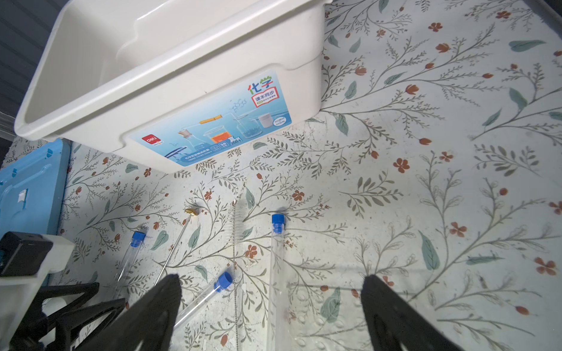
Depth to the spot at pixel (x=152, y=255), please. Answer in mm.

The spot at pixel (x=152, y=255) sits about 292 mm away.

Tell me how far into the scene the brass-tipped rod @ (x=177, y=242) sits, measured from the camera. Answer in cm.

It's about 28.4 cm away.

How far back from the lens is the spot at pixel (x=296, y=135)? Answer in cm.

Roughly 29.7 cm from the viewpoint.

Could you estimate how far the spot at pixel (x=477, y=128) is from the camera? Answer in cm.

The spot at pixel (x=477, y=128) sits about 23.8 cm away.

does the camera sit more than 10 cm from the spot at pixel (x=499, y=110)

yes

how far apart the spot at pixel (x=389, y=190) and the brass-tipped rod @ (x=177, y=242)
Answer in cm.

I get 28.9 cm.

